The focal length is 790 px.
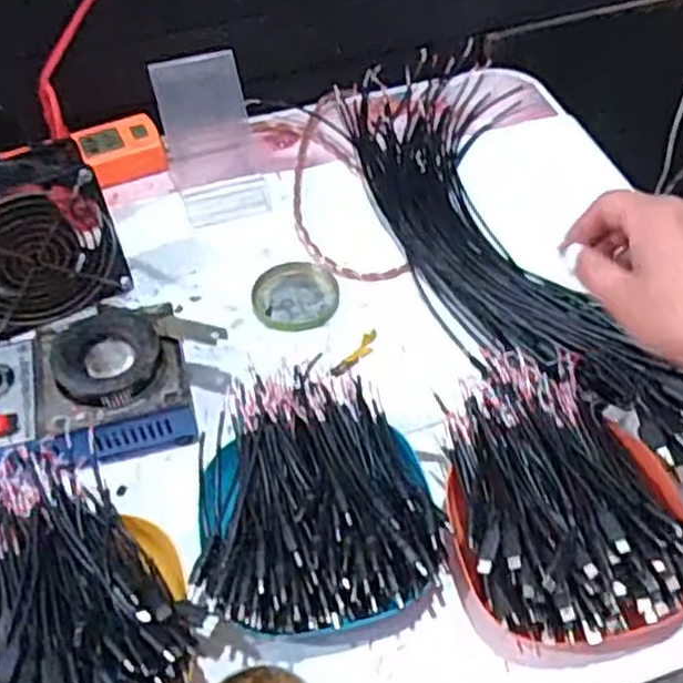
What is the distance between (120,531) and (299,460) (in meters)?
0.112

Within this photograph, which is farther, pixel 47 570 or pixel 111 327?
pixel 111 327

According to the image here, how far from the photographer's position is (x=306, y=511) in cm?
44.9

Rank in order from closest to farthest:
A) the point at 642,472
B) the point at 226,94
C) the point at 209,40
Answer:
the point at 642,472 < the point at 226,94 < the point at 209,40

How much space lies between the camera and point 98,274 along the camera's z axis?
1.991 feet

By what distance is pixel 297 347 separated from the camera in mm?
592

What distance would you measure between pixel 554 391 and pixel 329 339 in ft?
0.586

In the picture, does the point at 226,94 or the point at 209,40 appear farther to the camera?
the point at 209,40

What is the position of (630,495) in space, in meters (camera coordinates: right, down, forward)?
(0.164, 0.087, 0.438)

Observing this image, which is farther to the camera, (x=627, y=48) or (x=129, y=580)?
(x=627, y=48)

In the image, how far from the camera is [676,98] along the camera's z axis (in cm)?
92.1

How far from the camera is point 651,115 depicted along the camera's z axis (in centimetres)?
93.3

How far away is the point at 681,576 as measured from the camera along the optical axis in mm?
412

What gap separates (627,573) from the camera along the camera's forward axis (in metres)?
0.403

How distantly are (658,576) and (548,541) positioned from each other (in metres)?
0.061

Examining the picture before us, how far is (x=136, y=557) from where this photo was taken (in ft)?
1.497

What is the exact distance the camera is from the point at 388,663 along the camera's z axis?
436 mm

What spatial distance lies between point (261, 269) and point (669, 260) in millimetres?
351

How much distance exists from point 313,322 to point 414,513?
205 mm

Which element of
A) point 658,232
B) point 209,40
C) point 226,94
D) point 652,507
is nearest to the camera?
point 658,232

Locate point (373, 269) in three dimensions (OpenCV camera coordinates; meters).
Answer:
(0.026, -0.057, 0.639)

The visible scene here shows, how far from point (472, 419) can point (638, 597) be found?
0.139 metres

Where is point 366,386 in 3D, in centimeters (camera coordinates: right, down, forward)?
(1.7, 3.0, 52.4)
